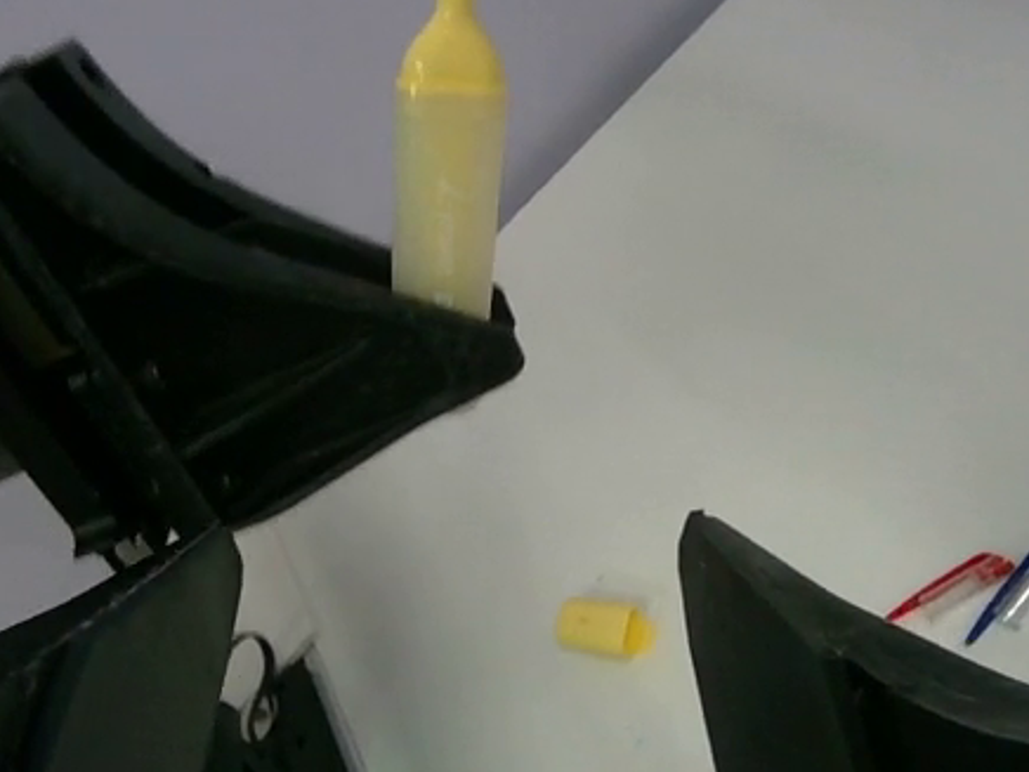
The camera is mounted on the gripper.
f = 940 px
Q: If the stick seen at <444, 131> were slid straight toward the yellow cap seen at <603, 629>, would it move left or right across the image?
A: right
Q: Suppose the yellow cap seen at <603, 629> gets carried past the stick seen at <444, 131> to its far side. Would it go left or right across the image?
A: left
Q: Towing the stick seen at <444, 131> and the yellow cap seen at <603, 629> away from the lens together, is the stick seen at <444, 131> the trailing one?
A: yes
